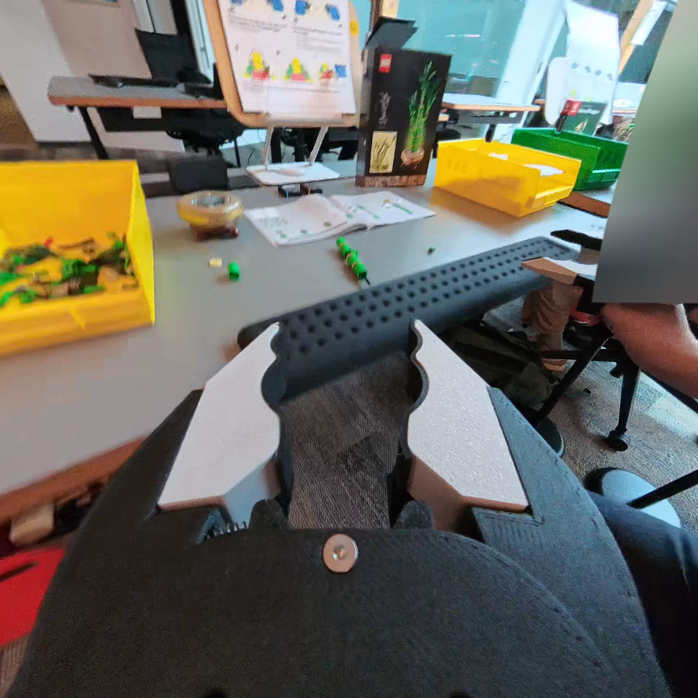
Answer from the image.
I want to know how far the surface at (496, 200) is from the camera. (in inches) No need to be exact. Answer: Measured from the camera, the surface at (496, 200) is 28in away.
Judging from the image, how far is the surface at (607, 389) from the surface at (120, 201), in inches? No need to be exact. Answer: In the real scene, the surface at (607, 389) and the surface at (120, 201) are separated by 69in, point to point.
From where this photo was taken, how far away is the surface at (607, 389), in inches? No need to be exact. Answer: The z-distance from the camera to the surface at (607, 389) is 50in.
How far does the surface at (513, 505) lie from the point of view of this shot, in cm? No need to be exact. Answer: From where the picture was taken, the surface at (513, 505) is about 6cm away.
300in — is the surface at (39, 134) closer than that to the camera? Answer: yes
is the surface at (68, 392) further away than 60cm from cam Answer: no
